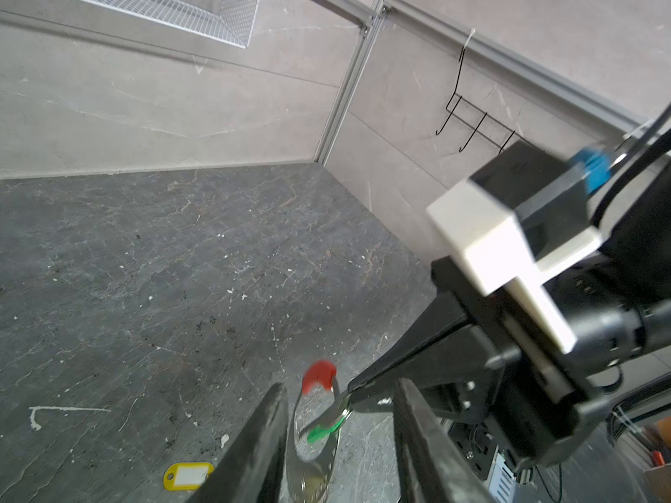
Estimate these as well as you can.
Let me know the depth of point <435, 279>.
0.184m
Tell me the distance from the viewpoint to point <550, 485>.
0.481m
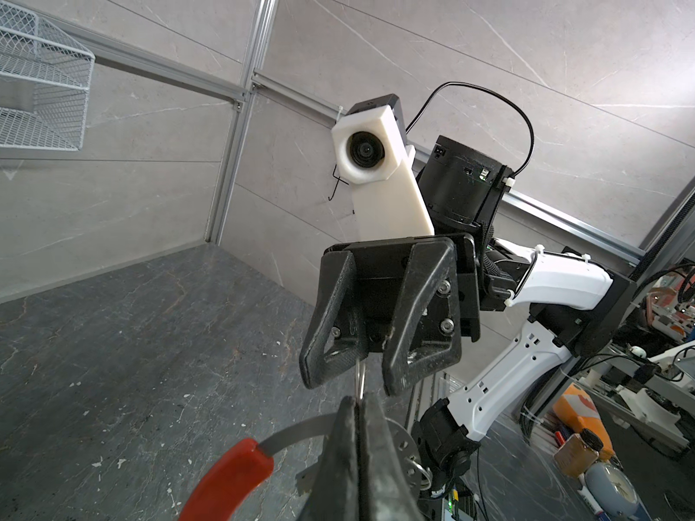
Let me know the depth of point <631, 22>.
0.500m
Tell me the distance from the viewpoint to point <284, 185>.
0.848m
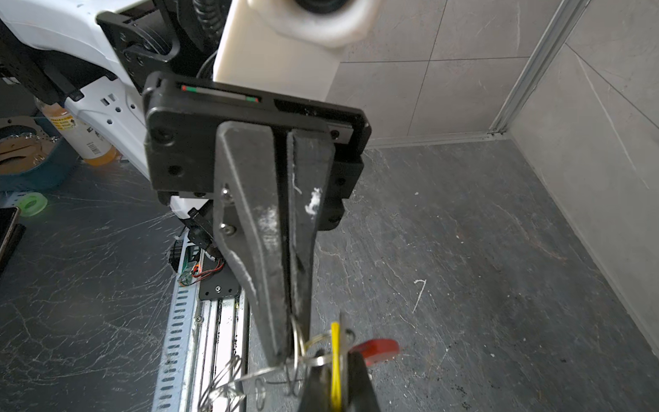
Let me know the depth of point <158, 341>.
0.488m
Tell me the distance from the viewpoint to point <76, 355>.
0.476m
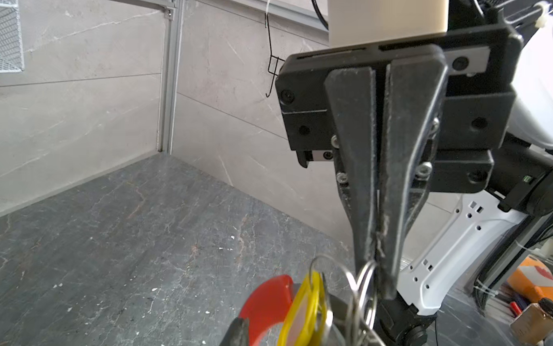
Let me know the depth of point <495, 227>.
0.351m
Tell me the distance from the viewpoint to point <189, 290>.
0.510m
